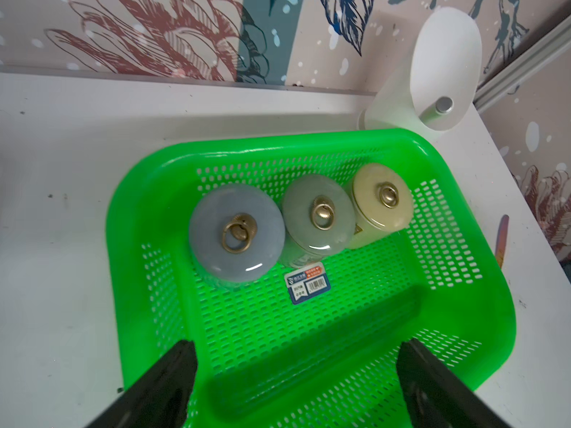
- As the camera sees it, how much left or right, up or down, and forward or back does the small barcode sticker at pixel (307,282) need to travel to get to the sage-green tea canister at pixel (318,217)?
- right by 7 mm; up by 77 mm; back by 74 mm
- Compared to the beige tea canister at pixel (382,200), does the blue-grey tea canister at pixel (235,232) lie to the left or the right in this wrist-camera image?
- left
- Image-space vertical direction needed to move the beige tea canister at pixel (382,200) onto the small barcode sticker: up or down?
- down
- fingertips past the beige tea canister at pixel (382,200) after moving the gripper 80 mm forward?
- no
